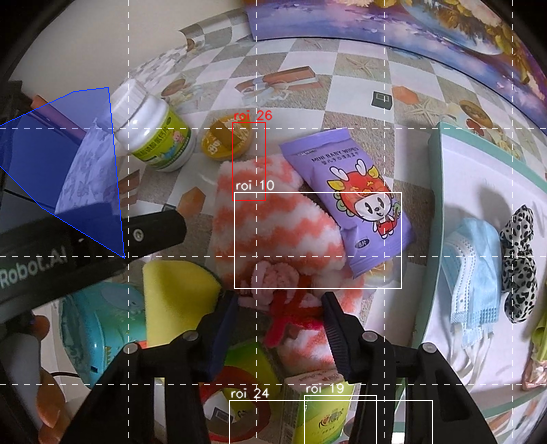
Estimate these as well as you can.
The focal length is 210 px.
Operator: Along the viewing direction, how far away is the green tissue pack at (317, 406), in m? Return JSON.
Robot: {"result_m": 0.089}
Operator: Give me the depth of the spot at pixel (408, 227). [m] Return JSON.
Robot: {"result_m": 0.118}
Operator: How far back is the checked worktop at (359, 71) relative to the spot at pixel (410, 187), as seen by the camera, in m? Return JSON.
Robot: {"result_m": 0.030}
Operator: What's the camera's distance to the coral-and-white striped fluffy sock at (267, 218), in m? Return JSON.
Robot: {"result_m": 0.104}
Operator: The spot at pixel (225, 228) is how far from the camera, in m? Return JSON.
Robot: {"result_m": 0.110}
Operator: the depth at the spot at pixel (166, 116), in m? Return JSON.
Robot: {"result_m": 0.141}
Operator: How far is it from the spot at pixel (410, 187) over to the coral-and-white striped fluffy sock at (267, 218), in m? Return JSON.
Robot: {"result_m": 0.117}
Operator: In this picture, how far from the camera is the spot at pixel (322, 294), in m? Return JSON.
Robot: {"result_m": 0.114}
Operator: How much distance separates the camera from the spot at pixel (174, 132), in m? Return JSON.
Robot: {"result_m": 0.157}
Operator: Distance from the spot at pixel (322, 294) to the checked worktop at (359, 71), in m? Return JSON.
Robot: {"result_m": 0.237}
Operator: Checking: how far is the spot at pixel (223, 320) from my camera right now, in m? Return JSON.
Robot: {"result_m": 0.088}
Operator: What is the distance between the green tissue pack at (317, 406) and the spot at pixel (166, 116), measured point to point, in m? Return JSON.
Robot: {"result_m": 0.239}
